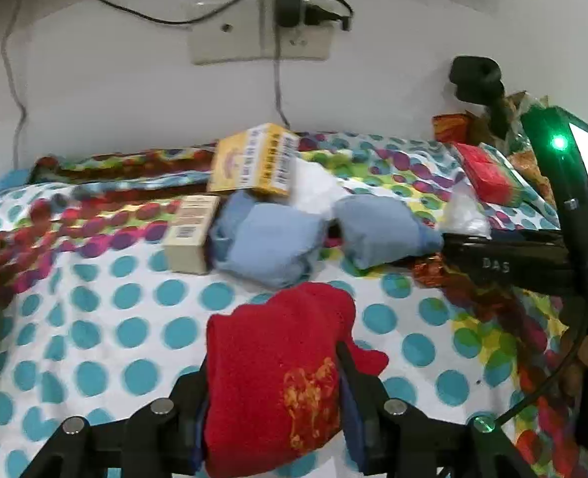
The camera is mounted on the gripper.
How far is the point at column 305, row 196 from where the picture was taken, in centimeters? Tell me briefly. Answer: It's roughly 23.8 centimeters from the lens.
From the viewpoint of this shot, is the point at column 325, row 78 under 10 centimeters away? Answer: no
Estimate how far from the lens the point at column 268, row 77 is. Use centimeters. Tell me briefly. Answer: The depth is 35.3 centimeters.
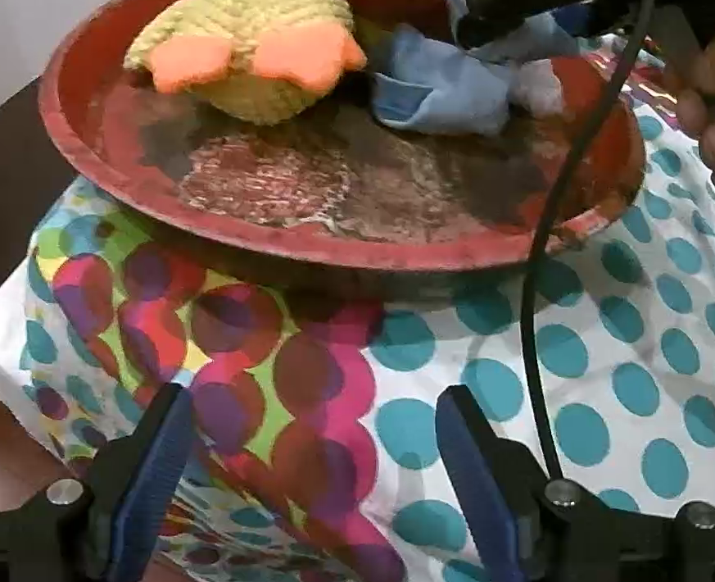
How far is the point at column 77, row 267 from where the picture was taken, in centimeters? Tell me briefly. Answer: It's roughly 18.0 centimeters from the lens.
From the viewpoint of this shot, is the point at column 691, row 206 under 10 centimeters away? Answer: no
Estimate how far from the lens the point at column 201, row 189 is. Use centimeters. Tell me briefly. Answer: The depth is 21.1 centimeters.
